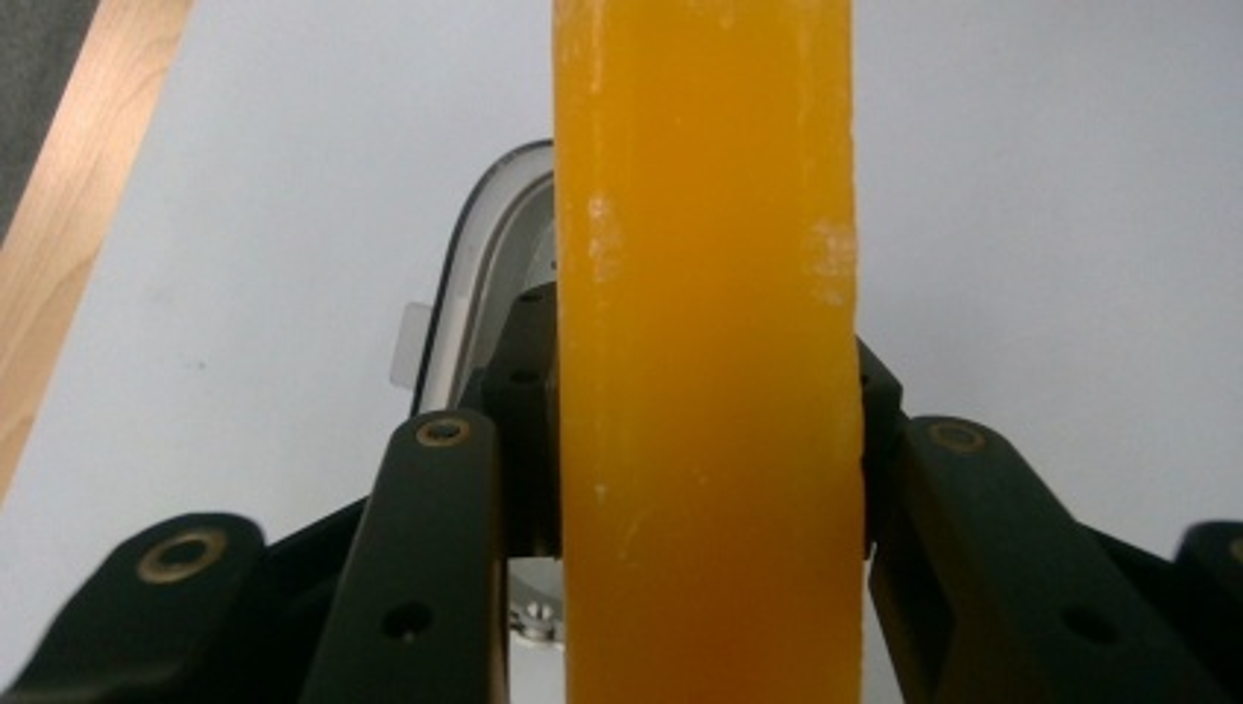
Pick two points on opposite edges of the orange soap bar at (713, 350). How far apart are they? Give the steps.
Real span ≈ 3.5 cm
Edges: (562, 354), (855, 348)
Span in the image = √((855 − 562)² + (354 − 348)²) = 293 px
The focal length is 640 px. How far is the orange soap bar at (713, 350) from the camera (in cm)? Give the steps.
Distance = focal length × real span / span in the image = 640 × 3.5 / 293 = 7.6 cm
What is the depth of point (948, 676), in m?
0.06
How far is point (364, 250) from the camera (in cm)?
22.4
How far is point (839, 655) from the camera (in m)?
0.07
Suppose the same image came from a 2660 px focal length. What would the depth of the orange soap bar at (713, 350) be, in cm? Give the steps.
Distance = focal length × real span / span in the image = 2660 × 3.5 / 293 = 31.8 cm
